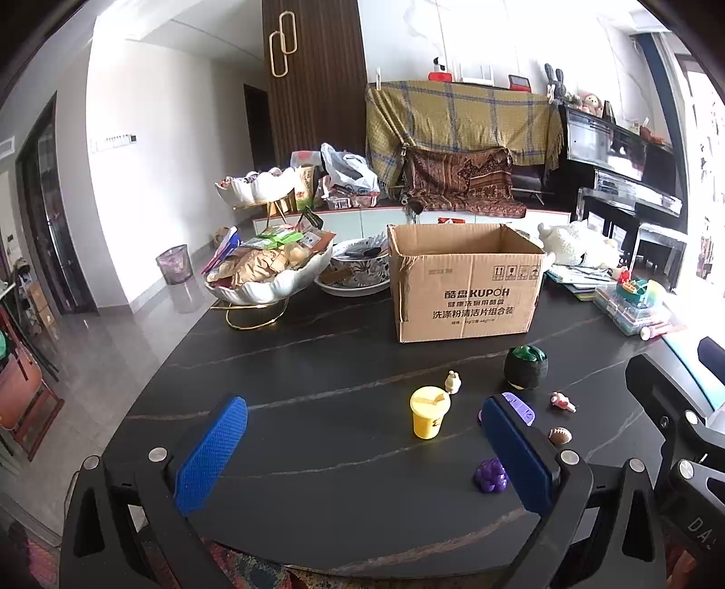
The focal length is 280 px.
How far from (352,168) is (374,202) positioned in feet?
0.841

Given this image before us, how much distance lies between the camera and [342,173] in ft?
4.847

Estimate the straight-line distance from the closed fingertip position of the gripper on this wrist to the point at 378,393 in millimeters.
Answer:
248

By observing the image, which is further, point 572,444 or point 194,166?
point 194,166

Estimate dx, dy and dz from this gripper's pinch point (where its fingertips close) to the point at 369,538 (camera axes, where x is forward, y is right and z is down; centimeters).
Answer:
(7.5, 0.6, 17.9)

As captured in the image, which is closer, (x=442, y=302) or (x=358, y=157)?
(x=442, y=302)

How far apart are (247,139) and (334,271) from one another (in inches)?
147.92

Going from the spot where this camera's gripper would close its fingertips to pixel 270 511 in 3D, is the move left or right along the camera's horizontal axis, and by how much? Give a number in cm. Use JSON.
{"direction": "left", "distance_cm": 9.7}

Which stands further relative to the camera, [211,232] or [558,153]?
[211,232]

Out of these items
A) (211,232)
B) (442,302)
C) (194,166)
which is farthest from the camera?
(211,232)

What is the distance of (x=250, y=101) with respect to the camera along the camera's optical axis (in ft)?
9.462

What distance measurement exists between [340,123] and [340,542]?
1966mm

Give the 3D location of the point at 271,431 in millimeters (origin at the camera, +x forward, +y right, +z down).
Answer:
(323, -117, 148)

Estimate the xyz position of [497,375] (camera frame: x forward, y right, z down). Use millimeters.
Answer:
(365, 195, 87)

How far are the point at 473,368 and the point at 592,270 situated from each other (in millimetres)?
495

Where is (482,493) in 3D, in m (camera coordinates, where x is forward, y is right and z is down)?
(0.229, 0.124, 0.185)

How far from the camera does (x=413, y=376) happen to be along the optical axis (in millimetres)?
386

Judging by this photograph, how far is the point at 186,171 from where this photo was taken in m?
2.078

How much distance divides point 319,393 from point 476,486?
0.776 ft

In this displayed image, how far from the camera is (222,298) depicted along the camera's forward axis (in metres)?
0.471

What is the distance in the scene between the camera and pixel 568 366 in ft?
1.154

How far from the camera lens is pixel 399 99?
1266 mm

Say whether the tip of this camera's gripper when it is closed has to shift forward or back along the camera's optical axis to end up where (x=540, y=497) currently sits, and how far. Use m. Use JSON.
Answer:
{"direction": "back", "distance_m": 0.076}

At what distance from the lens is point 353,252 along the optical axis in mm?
628

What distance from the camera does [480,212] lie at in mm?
1389

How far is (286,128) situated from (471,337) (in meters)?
1.855

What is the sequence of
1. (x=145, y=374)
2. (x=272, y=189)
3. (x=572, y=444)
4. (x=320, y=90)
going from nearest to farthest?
(x=572, y=444) → (x=272, y=189) → (x=145, y=374) → (x=320, y=90)
